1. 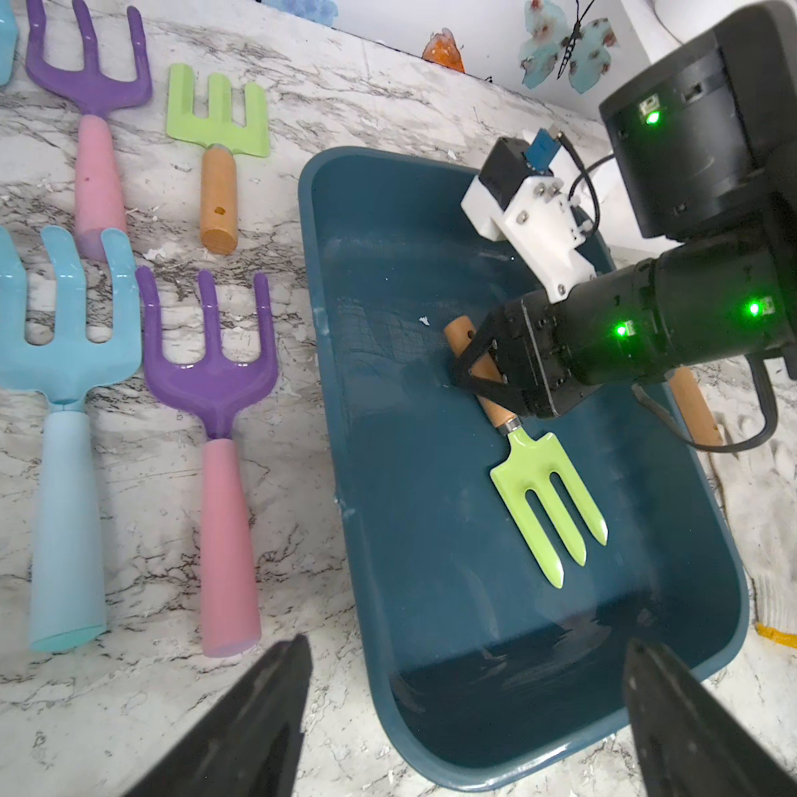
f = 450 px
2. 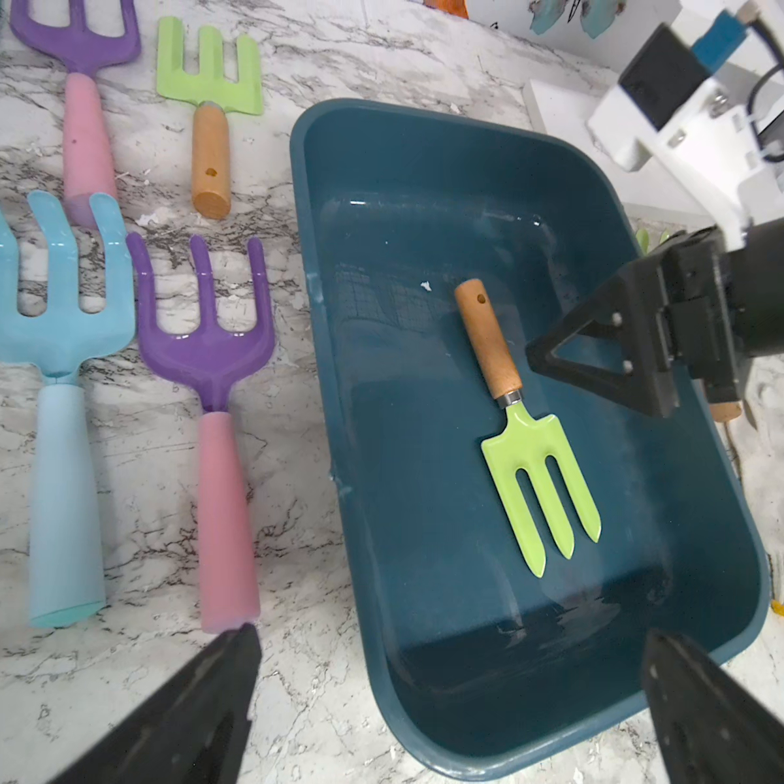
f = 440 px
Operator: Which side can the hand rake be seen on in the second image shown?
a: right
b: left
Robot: a
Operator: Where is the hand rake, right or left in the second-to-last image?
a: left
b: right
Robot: a
